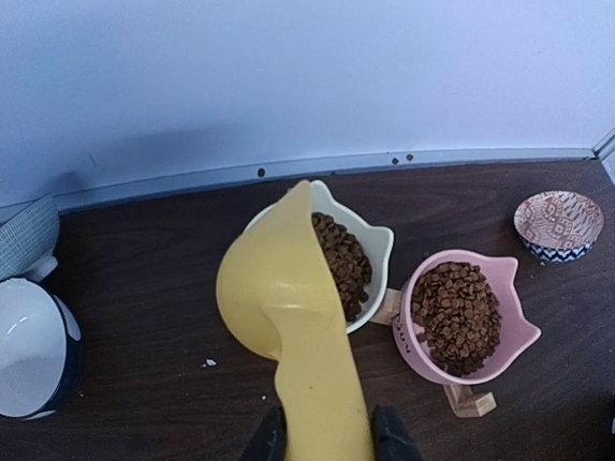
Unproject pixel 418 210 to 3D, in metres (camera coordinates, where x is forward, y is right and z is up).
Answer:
(0.405, 0.128, 0.023)

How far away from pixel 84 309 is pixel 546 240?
536mm

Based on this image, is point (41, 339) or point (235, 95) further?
point (235, 95)

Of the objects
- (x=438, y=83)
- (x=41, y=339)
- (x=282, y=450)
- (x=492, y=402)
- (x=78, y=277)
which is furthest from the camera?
(x=438, y=83)

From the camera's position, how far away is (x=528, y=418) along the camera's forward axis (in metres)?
0.305

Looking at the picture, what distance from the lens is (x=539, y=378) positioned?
0.328 meters

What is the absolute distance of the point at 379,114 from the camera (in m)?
0.385

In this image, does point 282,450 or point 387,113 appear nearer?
point 282,450

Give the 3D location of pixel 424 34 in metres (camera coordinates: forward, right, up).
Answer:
(0.295, 0.108, 0.186)

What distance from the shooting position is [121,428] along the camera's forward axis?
252mm

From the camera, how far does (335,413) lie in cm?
7.8

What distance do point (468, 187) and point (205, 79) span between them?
34.1 cm

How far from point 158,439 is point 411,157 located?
1.422ft

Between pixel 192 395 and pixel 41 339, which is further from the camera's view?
pixel 192 395

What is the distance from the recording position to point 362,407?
8.1 centimetres

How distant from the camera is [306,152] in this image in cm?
41.7

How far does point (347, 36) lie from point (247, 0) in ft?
0.313

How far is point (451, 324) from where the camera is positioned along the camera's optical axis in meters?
0.300

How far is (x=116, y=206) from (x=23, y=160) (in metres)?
0.118

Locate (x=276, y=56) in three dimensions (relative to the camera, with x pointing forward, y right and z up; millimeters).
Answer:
(287, -28, 150)

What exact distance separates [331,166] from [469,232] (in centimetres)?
18.4

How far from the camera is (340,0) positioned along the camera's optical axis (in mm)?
249

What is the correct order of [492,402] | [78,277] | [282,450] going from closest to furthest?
[282,450], [492,402], [78,277]
